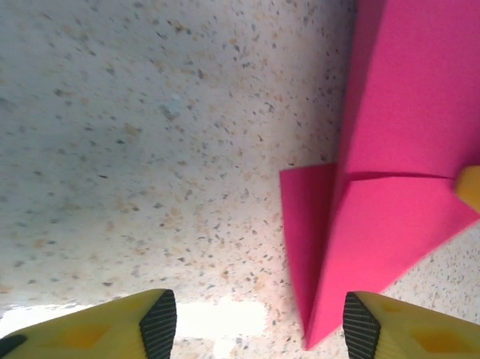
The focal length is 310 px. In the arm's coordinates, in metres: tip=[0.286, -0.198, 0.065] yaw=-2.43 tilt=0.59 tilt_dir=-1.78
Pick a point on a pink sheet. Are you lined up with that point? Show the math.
Pink sheet: at (428, 105)
Spot straight below the gripper: (202, 252)
Offset right in the image ≈ 0.101 m
Offset up in the image ≈ 0.066 m
Image right, in the arm's axes = (cos(yaw), sin(yaw)) = (cos(-2.43), sin(-2.43)) = (-0.757, -0.653)
Image up, in the arm's axes = (-sin(yaw), cos(yaw)) = (0.653, -0.757)
Move = offset right * image right + offset up * image up = 0.101 * (-0.757, -0.653) + 0.066 * (0.653, -0.757) = (-0.033, -0.116) m
Goal = tip + move = (0.286, -0.198) + (-0.033, -0.116) = (0.253, -0.314) m
Length of the move = sqrt((-0.033)^2 + (-0.116)^2) = 0.121 m
Lined up (within 0.02 m)? 0.121 >= 0.02, so no
